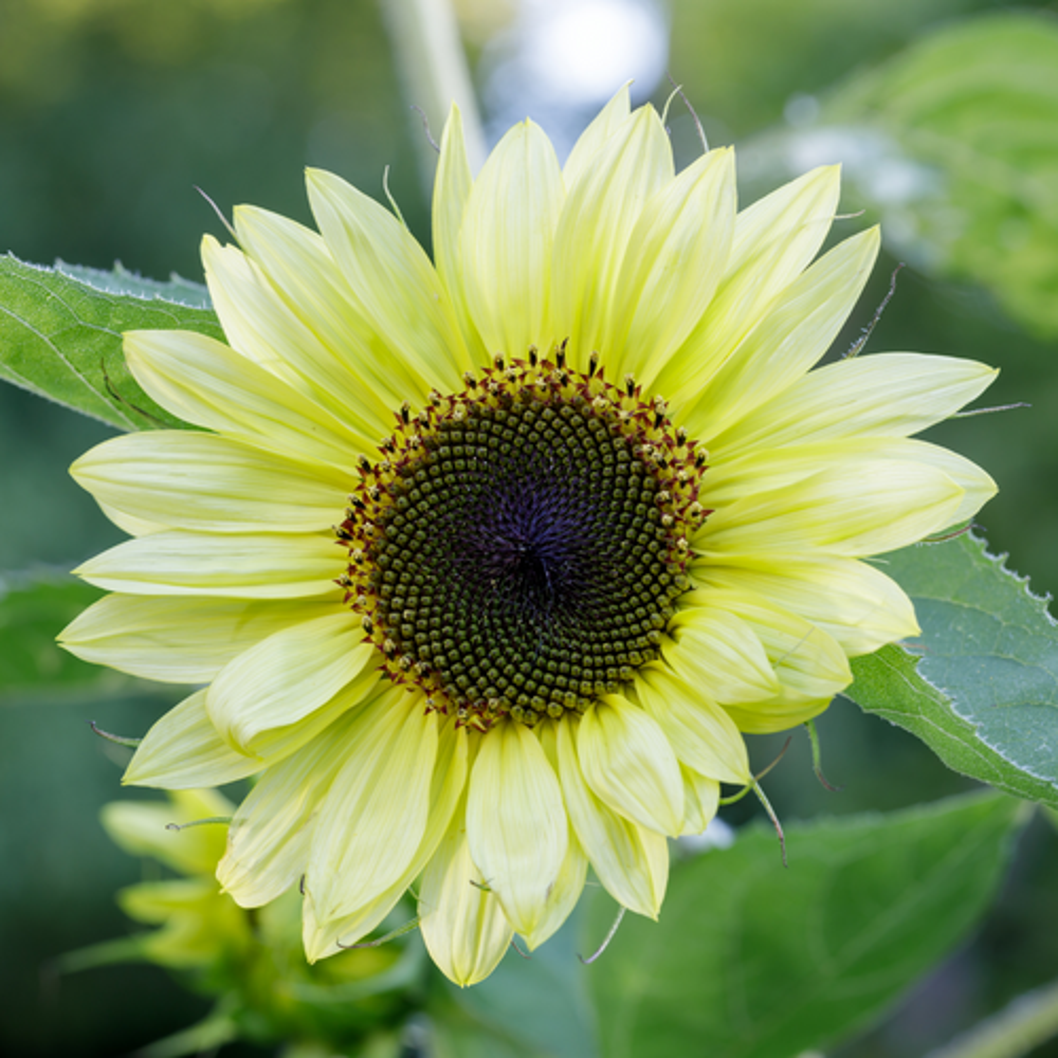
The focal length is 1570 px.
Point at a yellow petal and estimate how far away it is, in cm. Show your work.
Position in the image: (860, 403)
Edge pixels: (709, 443), (995, 371)
Span in the image = √((995 − 709)² + (443 − 371)²) = 295 px
Physical span ≈ 4.5 cm
Depth = focal length × physical span / span in the image = 1570 × 4.5 / 295 = 23.9 cm
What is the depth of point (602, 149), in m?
0.246
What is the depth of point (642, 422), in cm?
27.6
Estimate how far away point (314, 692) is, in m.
0.252
